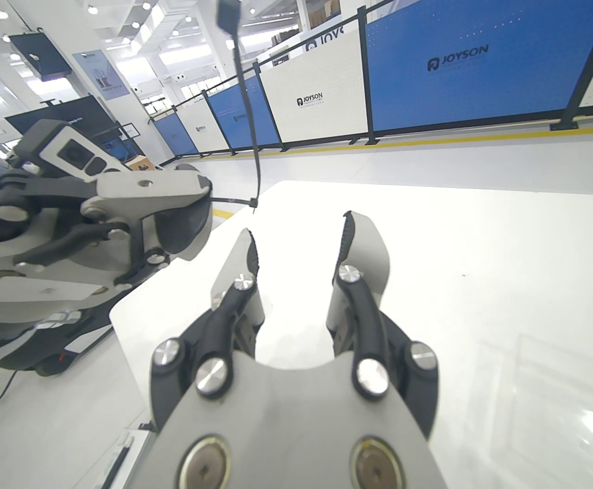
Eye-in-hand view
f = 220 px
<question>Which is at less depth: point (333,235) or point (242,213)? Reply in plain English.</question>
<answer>When point (333,235) and point (242,213) are compared by distance to the camera, the closer is point (333,235).</answer>
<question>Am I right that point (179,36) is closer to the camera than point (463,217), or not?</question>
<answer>no</answer>
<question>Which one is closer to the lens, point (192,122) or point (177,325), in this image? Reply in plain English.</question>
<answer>Comparing point (192,122) with point (177,325), the nearer to the camera is point (177,325).</answer>
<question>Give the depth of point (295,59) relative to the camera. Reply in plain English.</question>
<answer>The camera sees point (295,59) at a depth of 220.1 cm.</answer>
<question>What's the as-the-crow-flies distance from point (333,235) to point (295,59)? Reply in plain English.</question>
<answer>The distance of point (333,235) from point (295,59) is about 258.2 cm.</answer>
